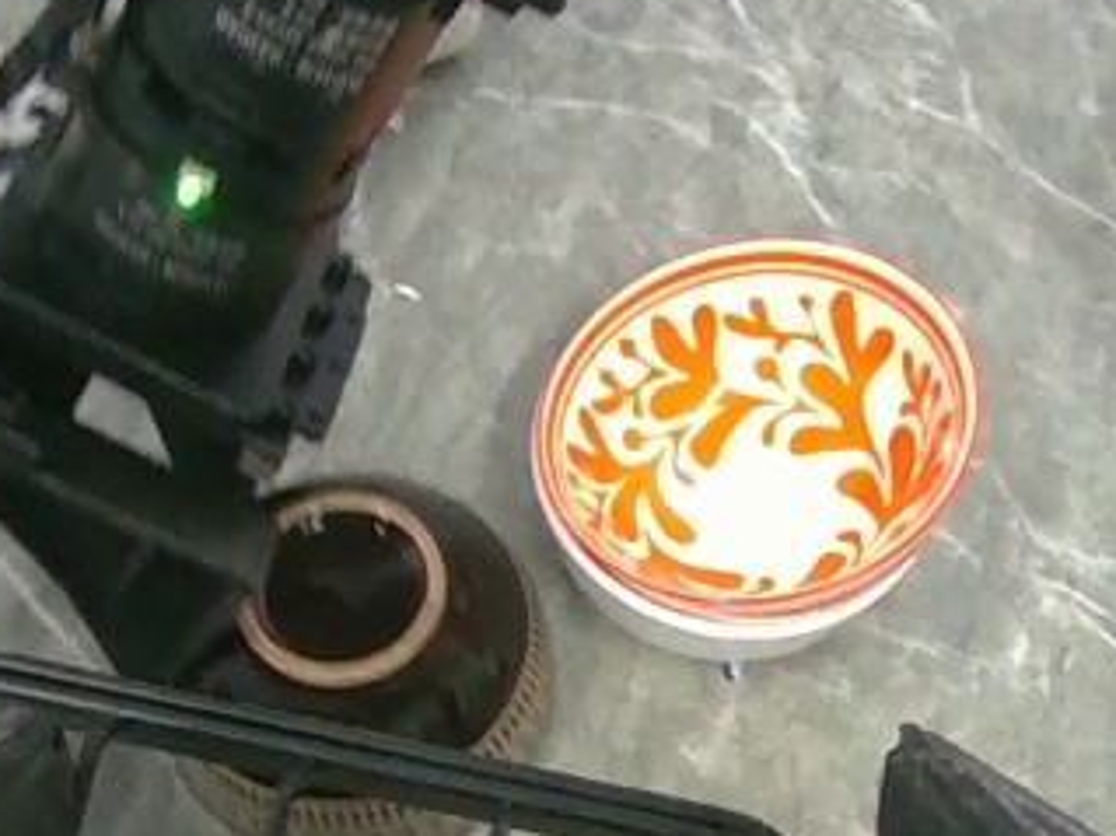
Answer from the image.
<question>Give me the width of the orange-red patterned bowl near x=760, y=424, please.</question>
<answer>12.0cm wide.</answer>
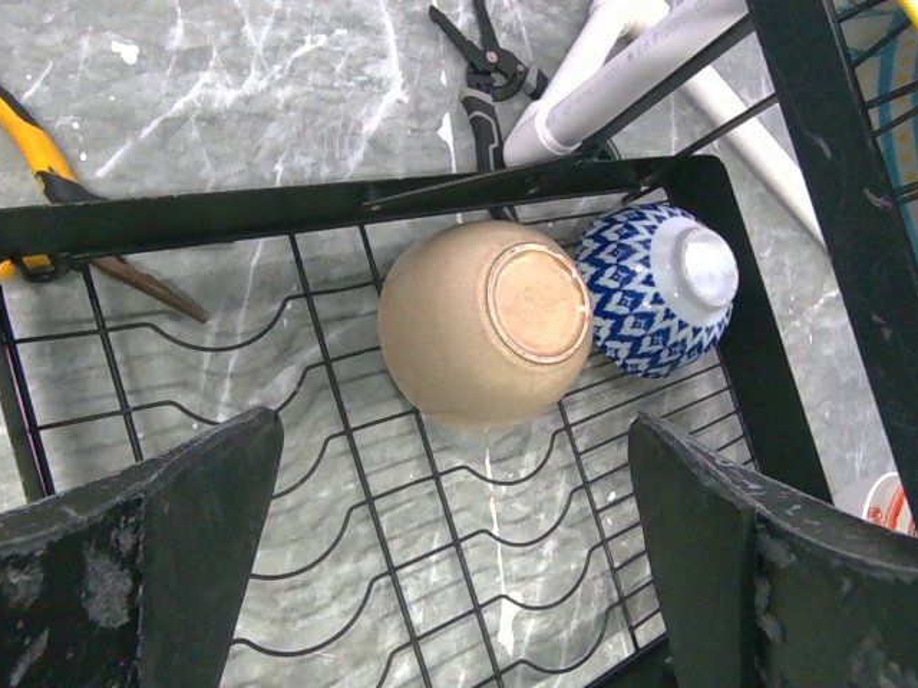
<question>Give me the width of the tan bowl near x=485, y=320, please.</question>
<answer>10.5cm wide.</answer>
